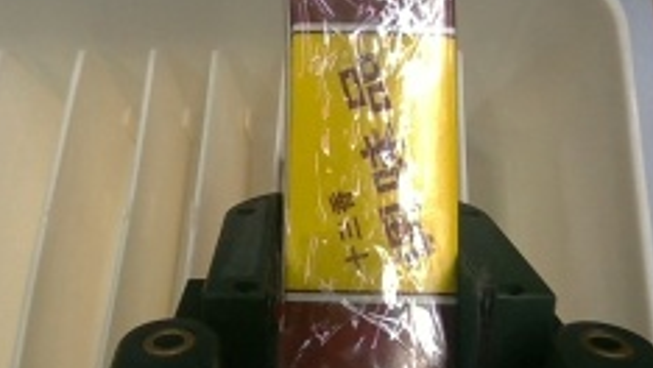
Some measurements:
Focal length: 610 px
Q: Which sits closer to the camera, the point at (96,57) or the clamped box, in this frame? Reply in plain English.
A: Between the point at (96,57) and the clamped box, the one more in the foreground is the clamped box.
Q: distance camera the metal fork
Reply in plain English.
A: I can't find the metal fork in this picture.
